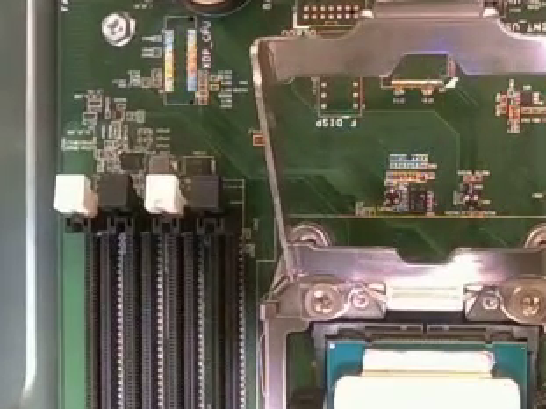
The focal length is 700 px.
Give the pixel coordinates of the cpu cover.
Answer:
(431, 34)

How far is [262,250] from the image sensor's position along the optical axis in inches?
6.59

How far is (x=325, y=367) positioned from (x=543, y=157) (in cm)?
7.1

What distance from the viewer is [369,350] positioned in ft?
0.526

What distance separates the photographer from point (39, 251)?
17.3 cm

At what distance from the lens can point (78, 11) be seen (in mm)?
176

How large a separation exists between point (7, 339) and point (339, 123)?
90 millimetres

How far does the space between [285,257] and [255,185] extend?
0.019 m

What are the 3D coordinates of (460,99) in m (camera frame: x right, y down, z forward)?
(0.044, -0.024, 0.157)

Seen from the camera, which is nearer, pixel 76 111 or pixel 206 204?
pixel 206 204

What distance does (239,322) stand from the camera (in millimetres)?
167

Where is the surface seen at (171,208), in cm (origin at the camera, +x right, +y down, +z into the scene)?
(-2.1, 0.1, 15.4)

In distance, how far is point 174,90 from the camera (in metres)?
0.171

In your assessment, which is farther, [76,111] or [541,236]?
[76,111]

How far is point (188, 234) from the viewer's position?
0.164 metres

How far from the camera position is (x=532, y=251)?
0.472 feet
